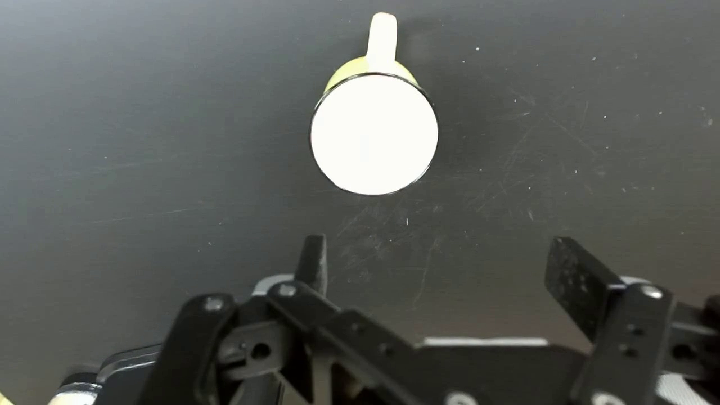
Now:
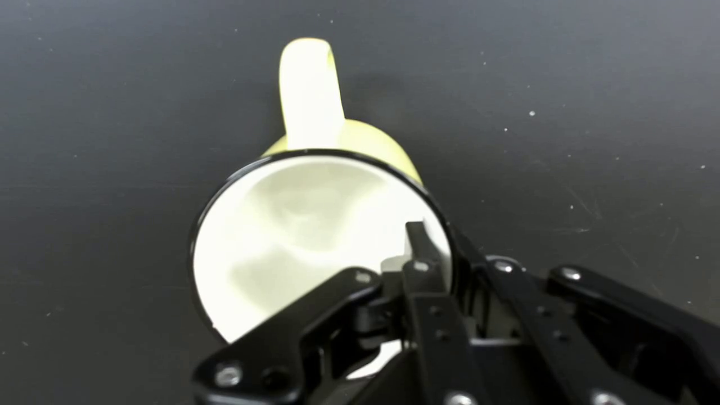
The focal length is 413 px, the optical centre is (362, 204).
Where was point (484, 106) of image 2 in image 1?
[445, 48]
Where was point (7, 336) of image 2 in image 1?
[198, 239]
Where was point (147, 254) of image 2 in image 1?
[267, 176]
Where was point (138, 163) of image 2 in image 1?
[255, 123]
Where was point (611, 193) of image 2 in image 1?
[537, 85]
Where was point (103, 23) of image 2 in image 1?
[225, 49]
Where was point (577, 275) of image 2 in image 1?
on the gripper
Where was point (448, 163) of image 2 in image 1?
[431, 87]
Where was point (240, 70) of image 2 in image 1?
[302, 58]
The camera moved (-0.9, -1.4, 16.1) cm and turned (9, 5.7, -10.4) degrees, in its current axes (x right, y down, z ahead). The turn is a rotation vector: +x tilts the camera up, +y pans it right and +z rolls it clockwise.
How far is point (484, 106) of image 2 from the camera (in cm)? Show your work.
Match in image 1: (445, 48)
Lens distortion: small
With the camera's turn undone = (445, 48) rotated by (-9, -5.7, 10.4) degrees = (420, 133)
Disparity in x = 420 - 484 = -64 px
Pixels from centre = 420 - 362 = 58 px
Depth = (focal length × move right - pixels from centre × move ahead) / disparity = (413 × (-0.9) - 58 × 16.1) / (-64) = (-371.7 - 933.8) / (-64) = -1305.5 / (-64) = 20.4 cm
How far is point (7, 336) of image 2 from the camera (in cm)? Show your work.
Match in image 1: (198, 239)
Lens distortion: small
With the camera's turn undone = (198, 239) rotated by (-9, -5.7, 10.4) degrees = (134, 272)
Disparity in x = 134 - 7 = 127 px
Pixels from centre = 134 - 362 = -228 px
Depth = (focal length × move right - pixels from centre × move ahead) / disparity = (413 × (-0.9) - (-228) × 16.1) / 127 = (-371.7 - (-3670.8)) / 127 = 3299.1 / 127 = 26.0 cm
